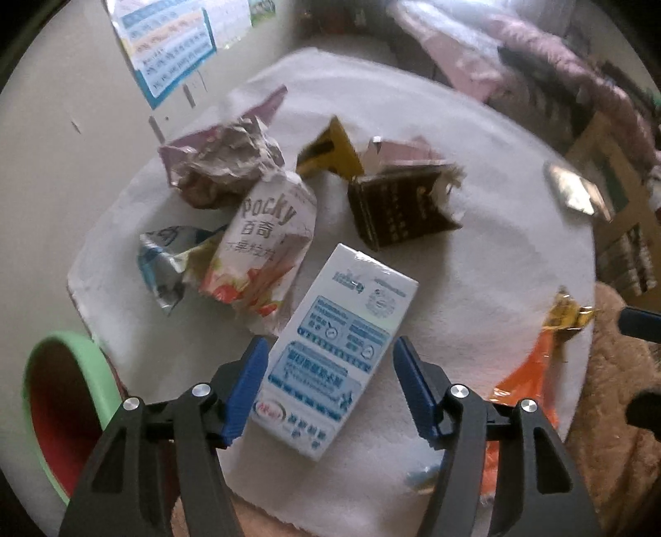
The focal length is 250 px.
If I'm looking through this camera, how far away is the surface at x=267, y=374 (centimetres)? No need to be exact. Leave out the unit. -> 12
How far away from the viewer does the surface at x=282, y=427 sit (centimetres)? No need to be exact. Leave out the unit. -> 11
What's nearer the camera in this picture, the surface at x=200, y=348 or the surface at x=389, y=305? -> surface at x=389, y=305
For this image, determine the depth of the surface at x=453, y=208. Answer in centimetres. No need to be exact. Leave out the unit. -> 20
